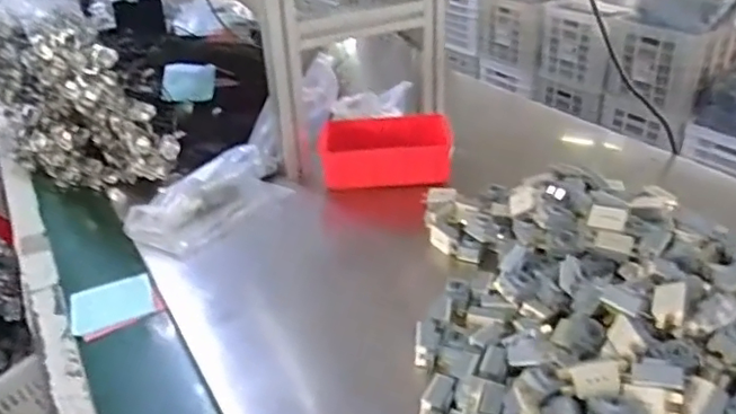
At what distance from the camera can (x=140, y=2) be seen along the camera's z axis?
69.72 inches

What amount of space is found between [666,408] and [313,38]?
679mm

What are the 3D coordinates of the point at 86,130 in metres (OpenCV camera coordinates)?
(-0.452, -0.123, 1.016)

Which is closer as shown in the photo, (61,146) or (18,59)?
(61,146)

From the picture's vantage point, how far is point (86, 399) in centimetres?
63.5

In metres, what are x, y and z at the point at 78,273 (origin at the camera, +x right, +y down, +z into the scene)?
(-0.395, 0.091, 0.862)

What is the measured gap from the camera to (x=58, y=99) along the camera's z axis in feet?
3.434

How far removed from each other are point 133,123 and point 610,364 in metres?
0.760

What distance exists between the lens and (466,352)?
2.005 feet

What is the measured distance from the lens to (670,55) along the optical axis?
2496mm

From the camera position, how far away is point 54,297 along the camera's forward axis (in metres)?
0.793

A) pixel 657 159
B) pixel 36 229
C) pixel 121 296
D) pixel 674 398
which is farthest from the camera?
pixel 657 159

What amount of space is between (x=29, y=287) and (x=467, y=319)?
0.558 metres

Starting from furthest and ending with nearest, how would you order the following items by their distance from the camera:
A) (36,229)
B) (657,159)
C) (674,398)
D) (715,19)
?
(715,19) > (657,159) > (36,229) > (674,398)

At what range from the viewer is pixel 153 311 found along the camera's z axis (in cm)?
74.8

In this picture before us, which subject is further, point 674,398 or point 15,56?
point 15,56

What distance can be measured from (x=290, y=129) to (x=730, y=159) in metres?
2.059

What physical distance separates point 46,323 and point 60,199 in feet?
1.396

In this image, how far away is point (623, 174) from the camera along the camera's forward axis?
109.2 centimetres

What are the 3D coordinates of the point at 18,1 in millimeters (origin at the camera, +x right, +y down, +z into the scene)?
(-1248, -733, 2259)

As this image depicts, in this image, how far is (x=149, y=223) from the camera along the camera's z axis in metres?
0.871

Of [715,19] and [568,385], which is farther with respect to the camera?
[715,19]

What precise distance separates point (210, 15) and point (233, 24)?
0.229ft
